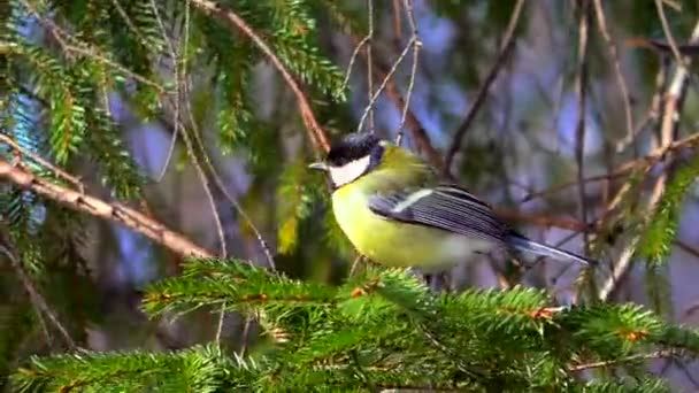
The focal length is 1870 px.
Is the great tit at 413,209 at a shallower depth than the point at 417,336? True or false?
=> False
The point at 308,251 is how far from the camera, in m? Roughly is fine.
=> 0.98 m
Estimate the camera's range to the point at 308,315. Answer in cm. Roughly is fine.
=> 65 cm
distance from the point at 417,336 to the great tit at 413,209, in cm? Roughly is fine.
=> 24 cm
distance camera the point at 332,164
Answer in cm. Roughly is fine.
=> 85 cm
